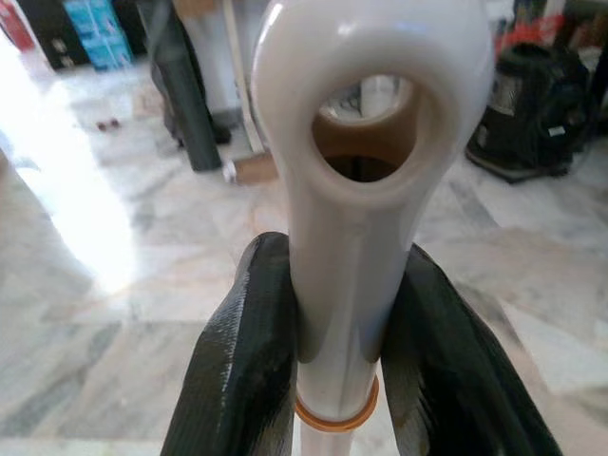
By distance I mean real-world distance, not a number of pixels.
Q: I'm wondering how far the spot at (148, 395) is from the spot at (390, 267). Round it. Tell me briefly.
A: I get 100 cm.
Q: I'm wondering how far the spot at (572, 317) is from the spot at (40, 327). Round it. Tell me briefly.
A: I get 141 cm.
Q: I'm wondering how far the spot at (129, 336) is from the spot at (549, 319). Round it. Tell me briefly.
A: I get 107 cm.
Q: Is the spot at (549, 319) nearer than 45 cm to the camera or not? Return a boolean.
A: false
